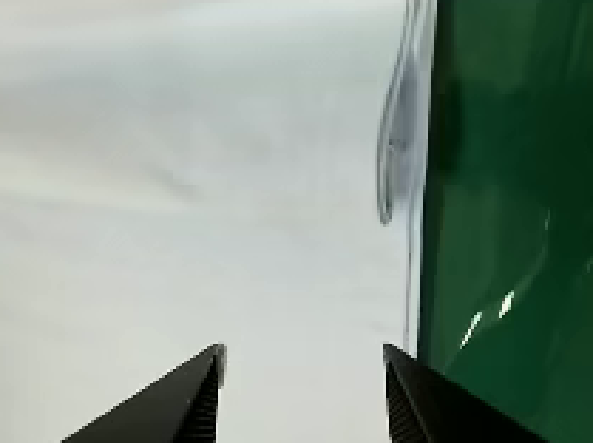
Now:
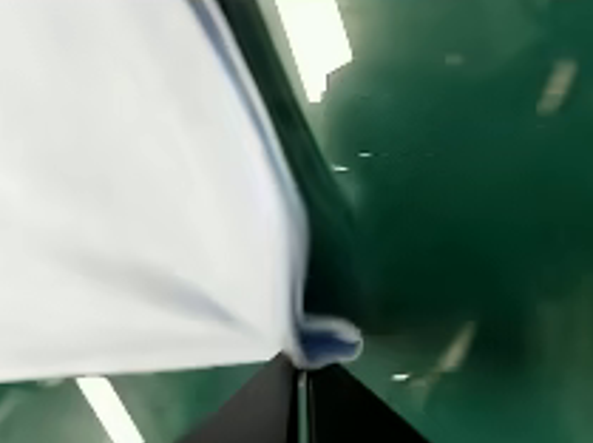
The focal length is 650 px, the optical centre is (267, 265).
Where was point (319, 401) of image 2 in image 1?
on the gripper
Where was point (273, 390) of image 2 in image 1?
on the gripper
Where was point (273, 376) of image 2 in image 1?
on the gripper
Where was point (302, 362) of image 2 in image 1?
on the gripper
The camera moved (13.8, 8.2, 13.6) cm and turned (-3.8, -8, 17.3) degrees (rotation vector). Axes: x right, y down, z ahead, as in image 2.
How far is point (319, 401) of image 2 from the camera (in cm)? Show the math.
Same point in image 1: it moves with the camera, so can't triangulate
Depth: about 13.0 cm
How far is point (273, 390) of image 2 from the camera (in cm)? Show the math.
Same point in image 1: it moves with the camera, so can't triangulate
Depth: about 13.5 cm
